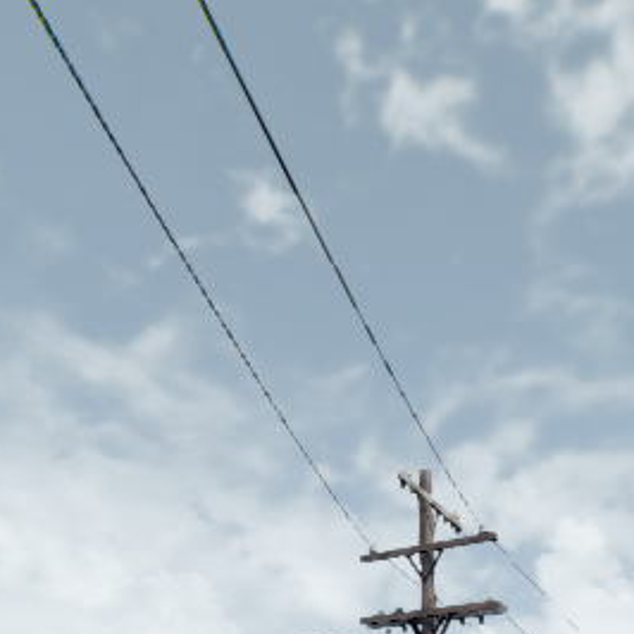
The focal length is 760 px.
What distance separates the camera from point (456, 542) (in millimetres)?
11762

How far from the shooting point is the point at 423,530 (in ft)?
40.2

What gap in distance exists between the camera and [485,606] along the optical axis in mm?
10884

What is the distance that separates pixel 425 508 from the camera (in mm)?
12338
